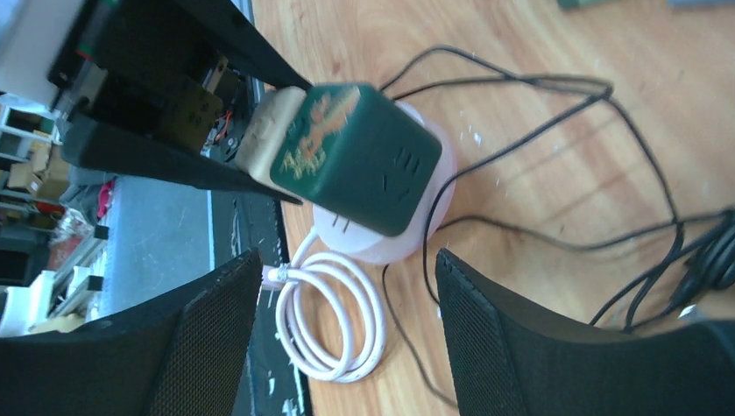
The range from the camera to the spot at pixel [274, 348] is 0.355 metres.
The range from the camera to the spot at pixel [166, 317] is 0.078 metres.
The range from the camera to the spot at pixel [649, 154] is 0.201 metres.
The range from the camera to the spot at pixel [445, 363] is 0.245 metres.
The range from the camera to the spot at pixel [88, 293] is 0.696 metres.
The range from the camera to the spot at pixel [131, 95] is 0.186 metres.
